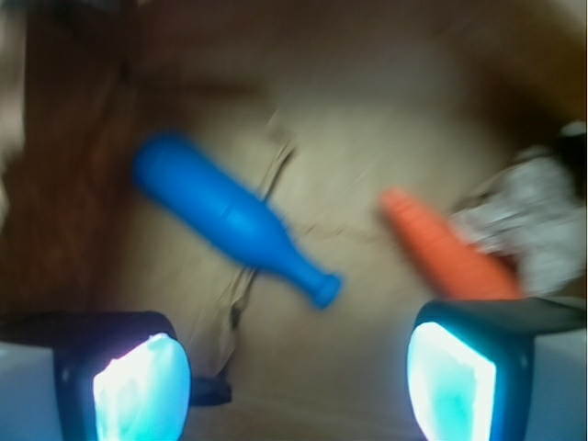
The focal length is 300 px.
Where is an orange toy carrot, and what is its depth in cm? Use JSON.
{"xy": [445, 253], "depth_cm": 14.0}
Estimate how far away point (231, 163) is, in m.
0.171
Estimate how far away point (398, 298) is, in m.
0.164
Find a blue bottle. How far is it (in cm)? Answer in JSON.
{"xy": [230, 220], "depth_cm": 13.8}
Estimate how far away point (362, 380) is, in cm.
16.0
